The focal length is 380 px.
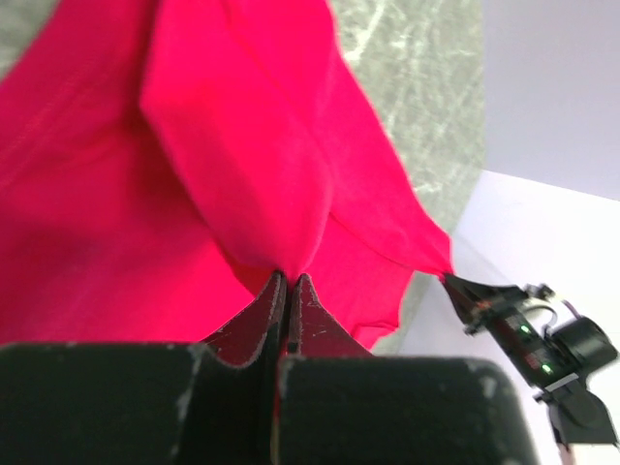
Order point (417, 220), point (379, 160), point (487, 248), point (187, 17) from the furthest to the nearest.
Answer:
point (487, 248) > point (417, 220) > point (379, 160) > point (187, 17)

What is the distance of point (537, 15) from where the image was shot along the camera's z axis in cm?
50.8

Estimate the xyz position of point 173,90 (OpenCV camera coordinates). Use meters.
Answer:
(-0.069, -0.074, 0.192)

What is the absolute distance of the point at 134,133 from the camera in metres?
0.192

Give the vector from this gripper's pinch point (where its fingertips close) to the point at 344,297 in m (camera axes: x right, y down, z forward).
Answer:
(0.051, 0.062, 0.334)

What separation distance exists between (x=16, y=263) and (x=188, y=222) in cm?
9.1

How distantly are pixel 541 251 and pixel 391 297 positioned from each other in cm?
40.5

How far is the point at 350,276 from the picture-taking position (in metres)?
0.475

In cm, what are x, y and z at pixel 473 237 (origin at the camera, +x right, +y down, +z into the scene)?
(38.2, 0.7, 87.7)

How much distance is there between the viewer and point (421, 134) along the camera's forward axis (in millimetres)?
510

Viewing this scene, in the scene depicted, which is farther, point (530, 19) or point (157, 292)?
point (530, 19)

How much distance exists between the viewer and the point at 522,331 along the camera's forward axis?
55.1cm

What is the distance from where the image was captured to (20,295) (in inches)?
6.81

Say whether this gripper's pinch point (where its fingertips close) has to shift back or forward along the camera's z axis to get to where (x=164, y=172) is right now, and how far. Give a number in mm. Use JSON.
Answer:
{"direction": "forward", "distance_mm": 63}

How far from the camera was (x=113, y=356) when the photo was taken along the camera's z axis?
0.033 m

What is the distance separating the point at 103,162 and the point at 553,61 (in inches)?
25.20

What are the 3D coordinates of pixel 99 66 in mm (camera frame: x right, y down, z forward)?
(-93, -75, 167)

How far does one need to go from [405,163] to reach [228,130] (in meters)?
0.347

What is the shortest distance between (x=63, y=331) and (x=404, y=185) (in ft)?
1.306

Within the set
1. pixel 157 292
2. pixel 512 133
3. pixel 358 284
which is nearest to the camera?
pixel 157 292

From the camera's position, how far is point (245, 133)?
202 mm

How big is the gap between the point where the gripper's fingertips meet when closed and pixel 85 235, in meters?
0.115

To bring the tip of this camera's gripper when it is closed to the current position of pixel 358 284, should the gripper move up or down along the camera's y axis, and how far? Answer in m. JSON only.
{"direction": "down", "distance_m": 0.048}

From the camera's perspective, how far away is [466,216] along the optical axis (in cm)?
90.1

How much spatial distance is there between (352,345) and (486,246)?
0.874 metres

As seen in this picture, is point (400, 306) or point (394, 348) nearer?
point (400, 306)

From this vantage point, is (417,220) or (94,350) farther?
(417,220)
